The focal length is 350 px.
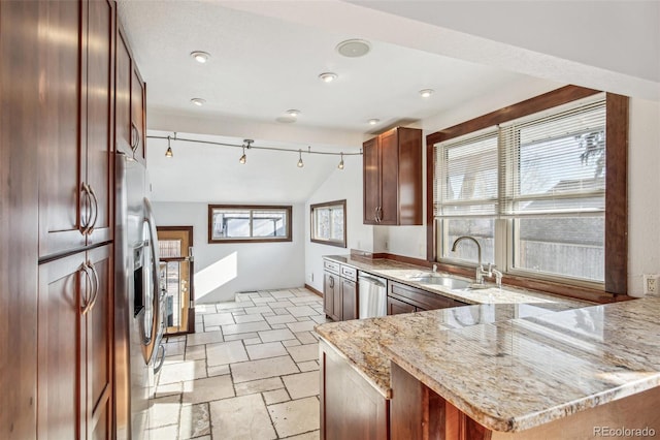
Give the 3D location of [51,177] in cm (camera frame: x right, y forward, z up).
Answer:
(-65, 80, 10)

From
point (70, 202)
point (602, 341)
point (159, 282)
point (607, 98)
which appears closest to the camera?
point (70, 202)

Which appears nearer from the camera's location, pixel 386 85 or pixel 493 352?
pixel 493 352

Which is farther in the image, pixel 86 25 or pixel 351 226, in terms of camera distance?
pixel 351 226

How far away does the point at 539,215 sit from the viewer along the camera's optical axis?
2.61 metres

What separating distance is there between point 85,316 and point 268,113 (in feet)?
9.29

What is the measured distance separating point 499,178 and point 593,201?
783 millimetres

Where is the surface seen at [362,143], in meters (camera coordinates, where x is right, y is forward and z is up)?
(0.42, 4.43, 0.98)

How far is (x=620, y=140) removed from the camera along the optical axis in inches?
82.9

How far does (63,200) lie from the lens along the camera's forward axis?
88cm

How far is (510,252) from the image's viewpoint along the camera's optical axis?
292 cm

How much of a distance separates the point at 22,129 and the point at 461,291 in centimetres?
260

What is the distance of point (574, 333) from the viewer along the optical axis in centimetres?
122

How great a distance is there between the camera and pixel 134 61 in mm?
2059

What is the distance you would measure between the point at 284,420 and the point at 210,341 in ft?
6.68

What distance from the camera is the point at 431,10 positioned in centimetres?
114

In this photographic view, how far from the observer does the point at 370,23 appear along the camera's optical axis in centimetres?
115

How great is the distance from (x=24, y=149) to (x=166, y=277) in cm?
429

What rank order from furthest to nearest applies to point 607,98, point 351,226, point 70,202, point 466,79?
point 351,226 → point 466,79 → point 607,98 → point 70,202

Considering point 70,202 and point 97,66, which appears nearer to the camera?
point 70,202

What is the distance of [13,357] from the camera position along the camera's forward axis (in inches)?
24.8

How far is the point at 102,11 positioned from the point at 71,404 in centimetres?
136

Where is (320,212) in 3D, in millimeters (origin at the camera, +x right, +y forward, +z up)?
(-193, 6801, 152)
